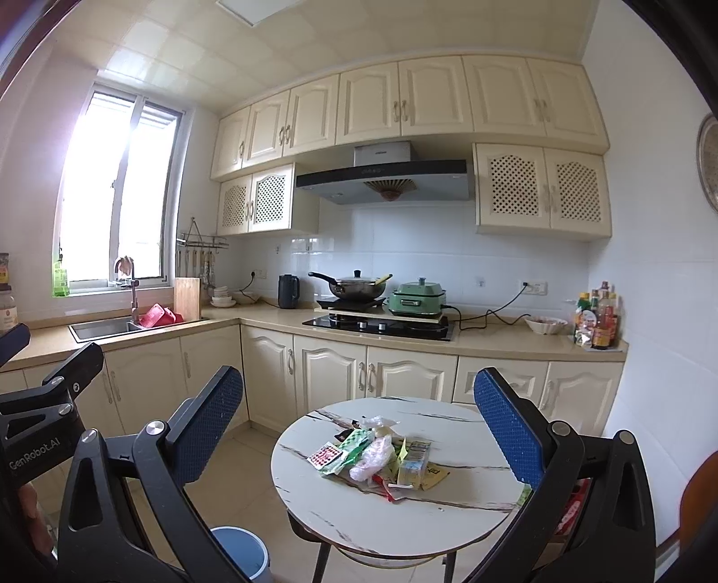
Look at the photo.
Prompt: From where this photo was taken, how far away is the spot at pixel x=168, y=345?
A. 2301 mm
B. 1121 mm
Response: B. 1121 mm

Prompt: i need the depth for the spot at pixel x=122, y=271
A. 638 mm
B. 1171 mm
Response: B. 1171 mm

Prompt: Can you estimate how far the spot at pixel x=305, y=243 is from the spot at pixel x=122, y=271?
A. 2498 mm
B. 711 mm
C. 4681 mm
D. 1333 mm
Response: D. 1333 mm

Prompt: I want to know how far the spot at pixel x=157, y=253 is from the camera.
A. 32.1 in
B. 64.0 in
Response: B. 64.0 in

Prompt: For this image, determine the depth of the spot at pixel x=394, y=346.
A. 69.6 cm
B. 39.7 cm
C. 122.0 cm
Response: C. 122.0 cm

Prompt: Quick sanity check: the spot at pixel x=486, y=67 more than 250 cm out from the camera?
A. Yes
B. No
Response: B. No

